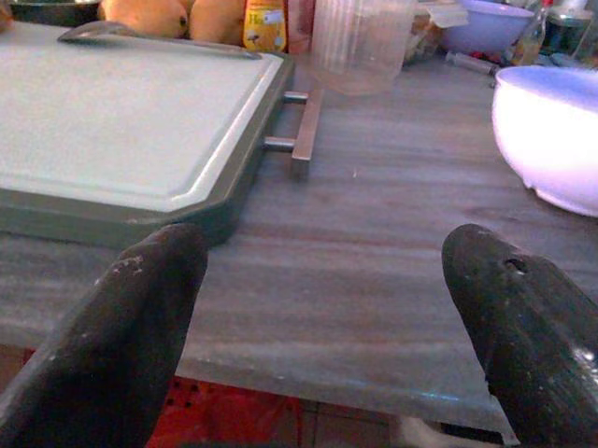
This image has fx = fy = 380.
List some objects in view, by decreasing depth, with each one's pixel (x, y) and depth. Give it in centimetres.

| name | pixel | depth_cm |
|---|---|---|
| white plastic bowl | [499, 35] | 49.4 |
| glass sauce bottle | [528, 47] | 48.1 |
| mango | [210, 21] | 39.2 |
| yellow honey bottle | [265, 22] | 38.9 |
| clear plastic container | [358, 48] | 33.9 |
| white cutting board | [126, 121] | 22.6 |
| white plastic bowl | [545, 120] | 19.1 |

